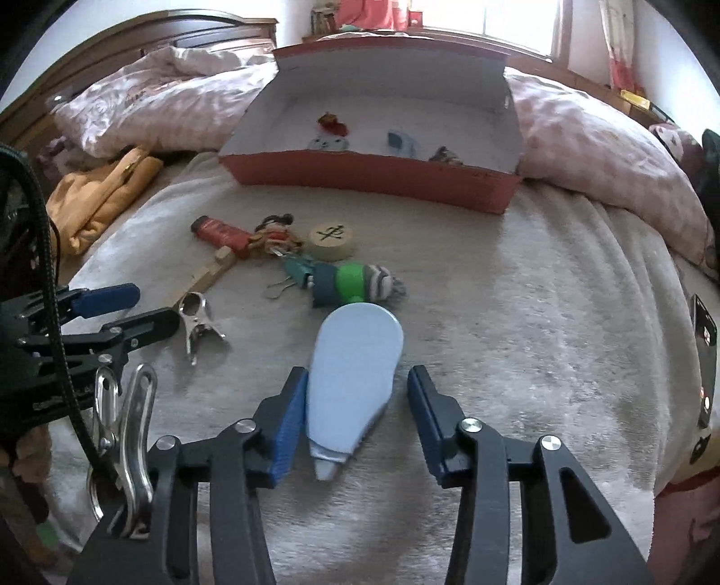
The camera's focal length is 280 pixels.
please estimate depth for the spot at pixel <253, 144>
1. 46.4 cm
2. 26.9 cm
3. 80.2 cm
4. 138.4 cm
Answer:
2
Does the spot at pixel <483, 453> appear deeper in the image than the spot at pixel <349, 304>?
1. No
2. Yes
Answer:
1
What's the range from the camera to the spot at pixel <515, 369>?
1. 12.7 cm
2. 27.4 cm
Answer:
1
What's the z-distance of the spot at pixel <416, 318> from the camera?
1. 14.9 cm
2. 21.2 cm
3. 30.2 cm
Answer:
1
